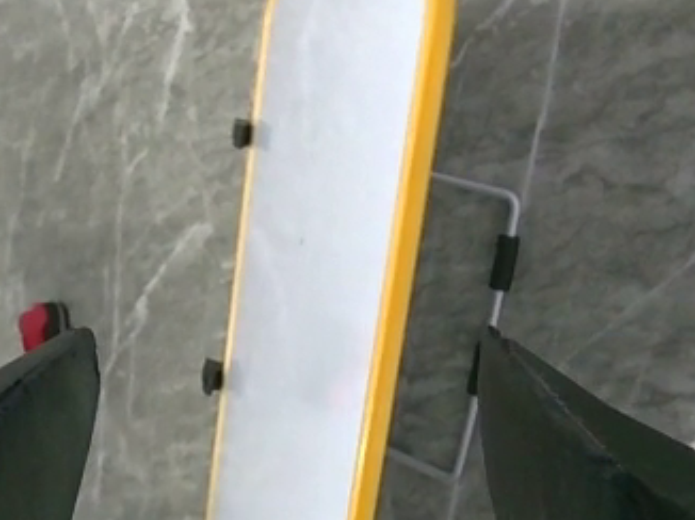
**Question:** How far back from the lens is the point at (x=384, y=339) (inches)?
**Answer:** 8.7 inches

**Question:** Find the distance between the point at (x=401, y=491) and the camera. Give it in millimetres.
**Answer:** 459 millimetres

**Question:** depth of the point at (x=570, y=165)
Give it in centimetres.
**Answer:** 38.8 centimetres

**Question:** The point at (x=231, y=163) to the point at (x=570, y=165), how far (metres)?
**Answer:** 0.216 metres

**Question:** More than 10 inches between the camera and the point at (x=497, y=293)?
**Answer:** Yes

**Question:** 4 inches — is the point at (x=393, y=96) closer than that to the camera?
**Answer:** No

